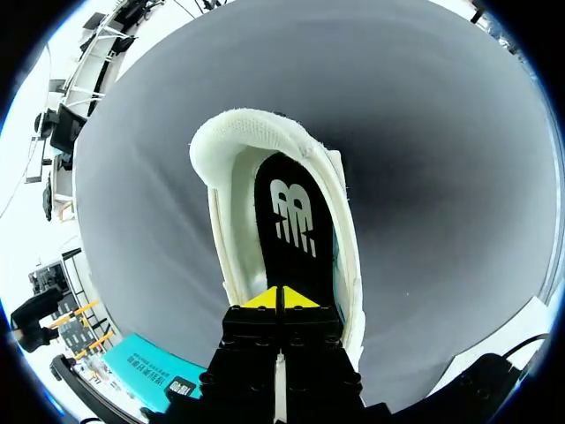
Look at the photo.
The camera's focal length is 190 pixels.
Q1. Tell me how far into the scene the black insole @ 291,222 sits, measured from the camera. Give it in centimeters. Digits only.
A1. 13.1

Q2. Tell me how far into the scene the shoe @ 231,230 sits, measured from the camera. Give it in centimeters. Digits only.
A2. 11.2

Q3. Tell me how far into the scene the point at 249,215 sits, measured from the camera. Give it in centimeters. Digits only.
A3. 13.0

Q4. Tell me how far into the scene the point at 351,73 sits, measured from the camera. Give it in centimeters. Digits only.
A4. 13.9

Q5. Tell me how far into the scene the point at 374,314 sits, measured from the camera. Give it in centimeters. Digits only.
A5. 17.1

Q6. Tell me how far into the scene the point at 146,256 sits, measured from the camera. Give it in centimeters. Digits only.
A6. 24.2

